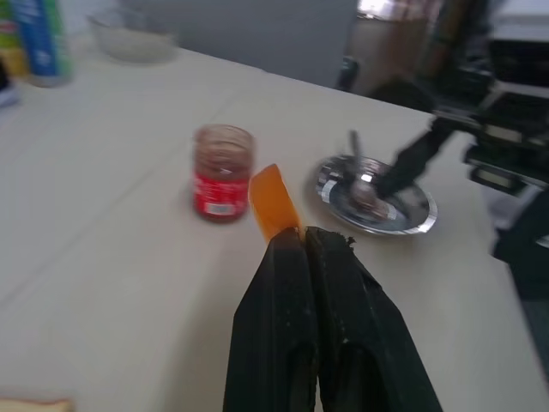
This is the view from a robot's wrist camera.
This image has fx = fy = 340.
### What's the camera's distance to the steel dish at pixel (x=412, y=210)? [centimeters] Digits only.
38.5

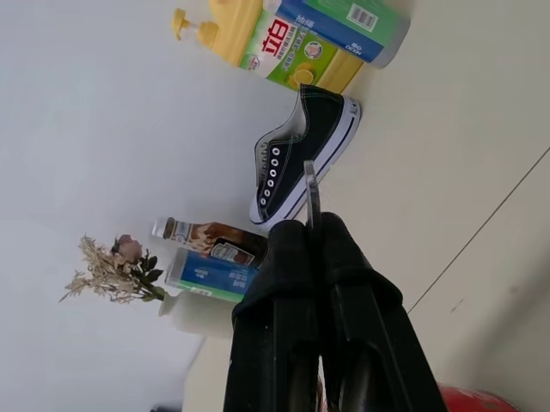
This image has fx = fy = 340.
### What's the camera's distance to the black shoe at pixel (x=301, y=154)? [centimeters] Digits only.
45.6

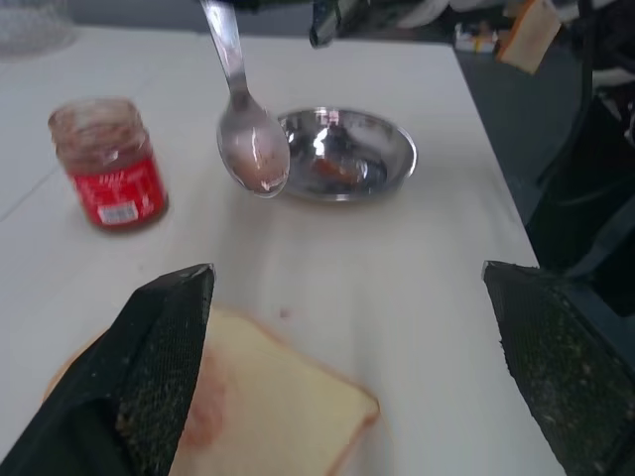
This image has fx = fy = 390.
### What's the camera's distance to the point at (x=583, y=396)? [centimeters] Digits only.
6.4

